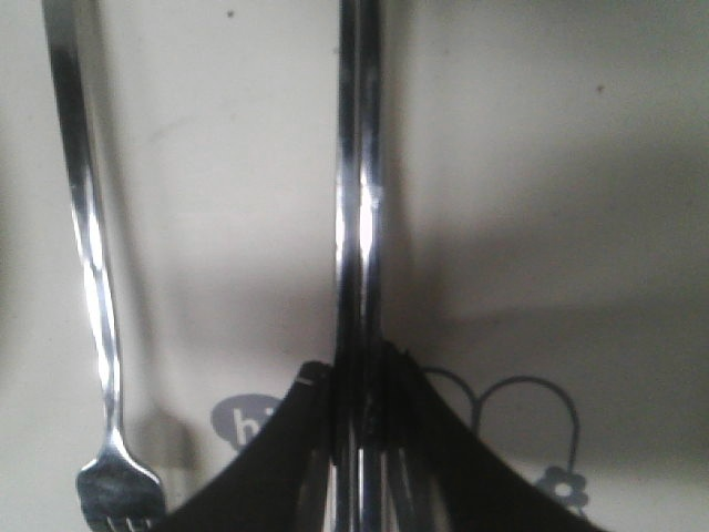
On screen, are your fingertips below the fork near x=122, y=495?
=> No.
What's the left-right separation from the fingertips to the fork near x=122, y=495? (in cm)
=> 5.9cm to the left.
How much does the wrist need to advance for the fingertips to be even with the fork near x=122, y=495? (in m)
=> About 0.007m.
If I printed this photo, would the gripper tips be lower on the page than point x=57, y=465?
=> No.
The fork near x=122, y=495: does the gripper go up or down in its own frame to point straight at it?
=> Down.
